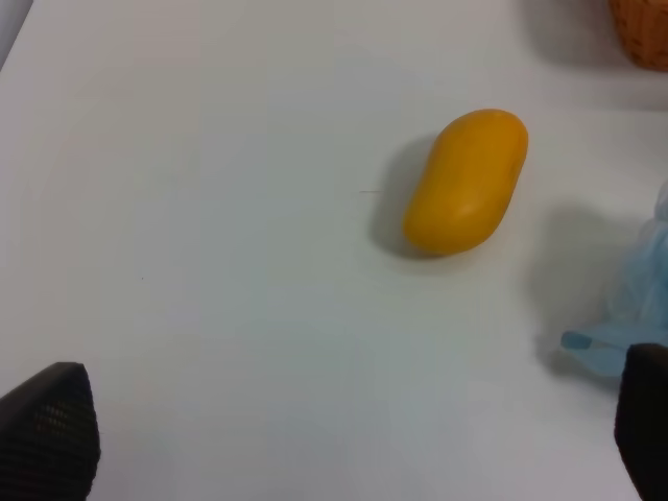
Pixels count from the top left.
the spot at [437, 295] range from camera - 0.29 m.
larger camera distance the spot at [38, 399] or the spot at [293, 191] - The spot at [293, 191].
line length the spot at [396, 367] to the spot at [437, 295] - 0.04 m.
the spot at [461, 270] depth estimate - 0.29 m.
camera-to-spot at [396, 367] distance - 0.28 m.
